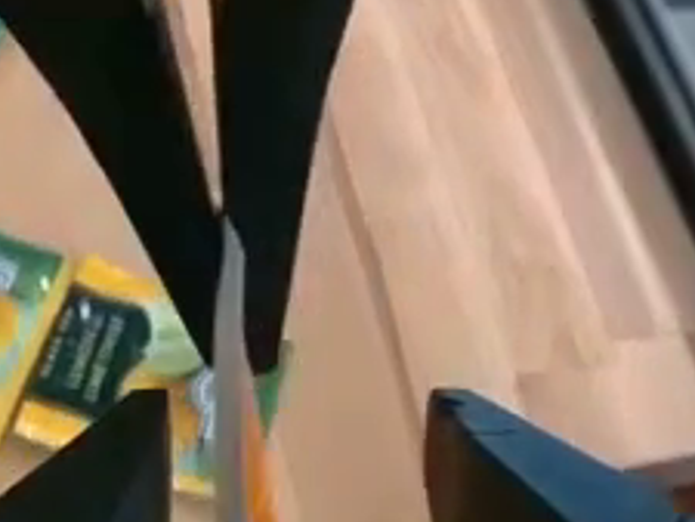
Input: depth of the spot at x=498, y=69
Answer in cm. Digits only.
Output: 43.1
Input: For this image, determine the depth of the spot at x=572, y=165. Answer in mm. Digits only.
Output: 416
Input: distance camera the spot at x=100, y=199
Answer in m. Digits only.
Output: 0.342
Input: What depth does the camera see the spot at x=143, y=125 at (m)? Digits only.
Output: 0.120
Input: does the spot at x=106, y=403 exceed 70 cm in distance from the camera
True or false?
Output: false
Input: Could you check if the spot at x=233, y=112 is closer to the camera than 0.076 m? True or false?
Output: false
